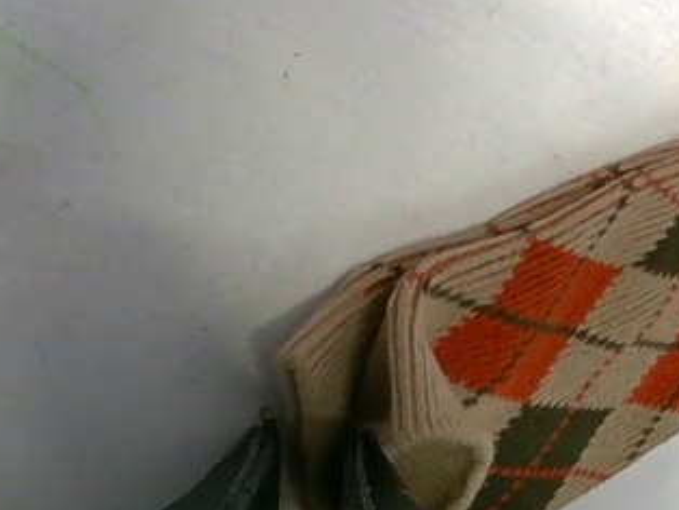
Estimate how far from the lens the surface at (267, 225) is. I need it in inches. 5.4
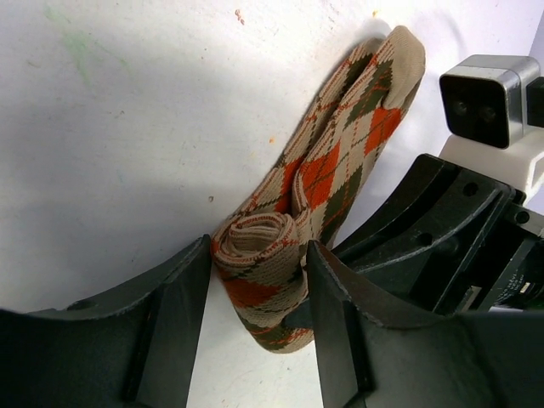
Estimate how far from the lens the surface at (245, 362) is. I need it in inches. 7.9
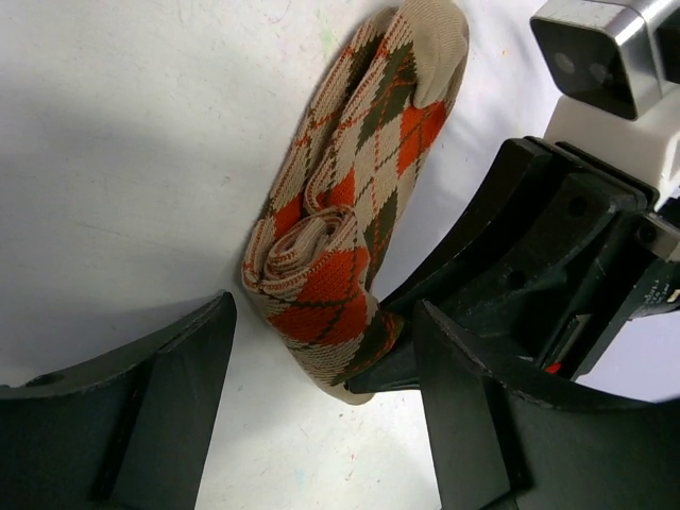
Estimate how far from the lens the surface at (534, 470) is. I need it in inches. 2.4
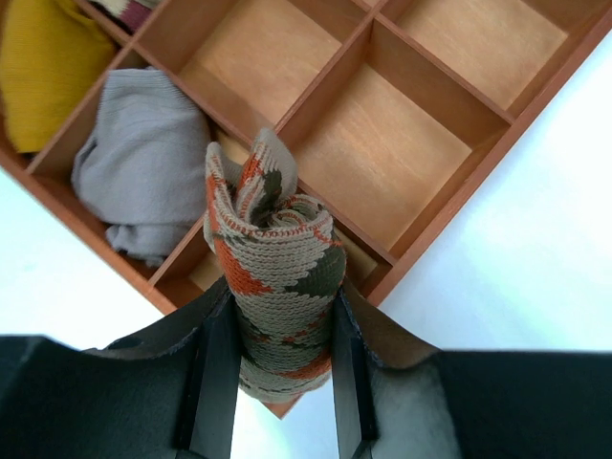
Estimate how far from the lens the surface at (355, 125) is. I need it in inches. 8.4
